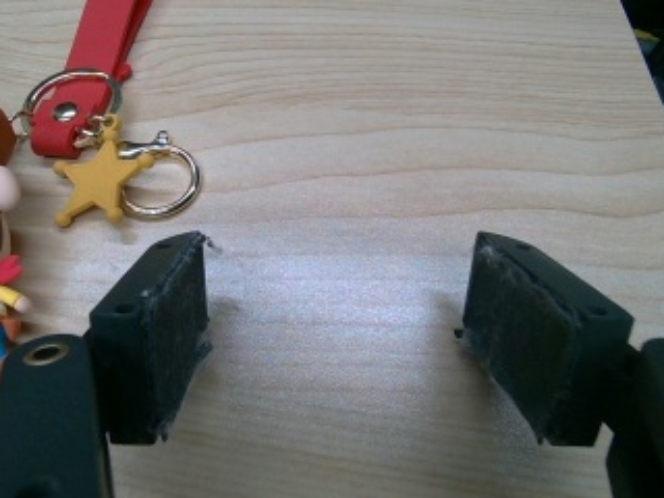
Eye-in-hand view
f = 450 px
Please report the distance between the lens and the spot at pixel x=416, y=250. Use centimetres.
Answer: 11.9 centimetres
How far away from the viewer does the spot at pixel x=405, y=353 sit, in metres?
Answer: 0.105 metres
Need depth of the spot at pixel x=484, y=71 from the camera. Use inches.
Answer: 6.0 inches
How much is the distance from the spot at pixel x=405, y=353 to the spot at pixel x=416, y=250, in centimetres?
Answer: 2.8 centimetres
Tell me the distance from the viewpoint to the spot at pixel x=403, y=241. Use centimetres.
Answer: 12.0 centimetres
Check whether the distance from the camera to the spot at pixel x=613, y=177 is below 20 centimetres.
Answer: yes
